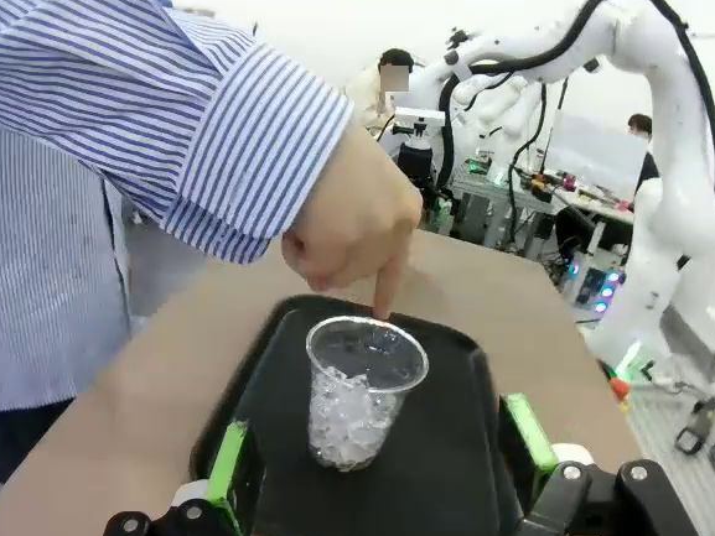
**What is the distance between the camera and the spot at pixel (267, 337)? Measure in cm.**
48.8 cm.

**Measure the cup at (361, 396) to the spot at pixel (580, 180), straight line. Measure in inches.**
100.9 in.

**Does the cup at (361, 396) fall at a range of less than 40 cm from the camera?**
Yep.

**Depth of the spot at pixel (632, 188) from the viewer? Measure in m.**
2.133 m.

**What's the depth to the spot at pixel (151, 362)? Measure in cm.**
41.5 cm.

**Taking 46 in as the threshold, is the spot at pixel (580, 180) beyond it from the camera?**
Yep.

